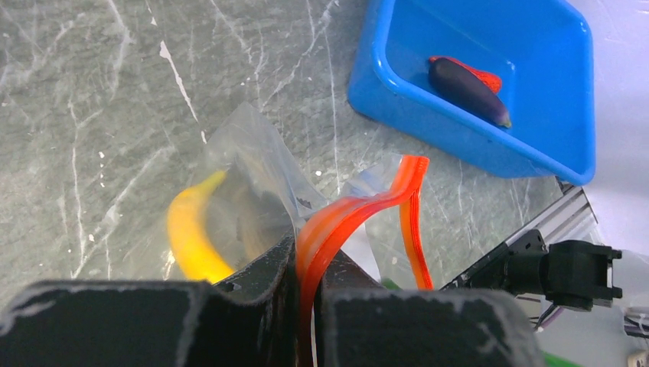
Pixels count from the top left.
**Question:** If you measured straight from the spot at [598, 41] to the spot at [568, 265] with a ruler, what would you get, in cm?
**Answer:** 40.1 cm

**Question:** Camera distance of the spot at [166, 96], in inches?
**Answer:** 14.4 in

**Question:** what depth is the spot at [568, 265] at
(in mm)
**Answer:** 426 mm

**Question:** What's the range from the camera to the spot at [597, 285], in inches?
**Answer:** 15.8 in

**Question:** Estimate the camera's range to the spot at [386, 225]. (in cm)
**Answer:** 44.8 cm

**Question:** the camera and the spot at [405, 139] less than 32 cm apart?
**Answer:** no

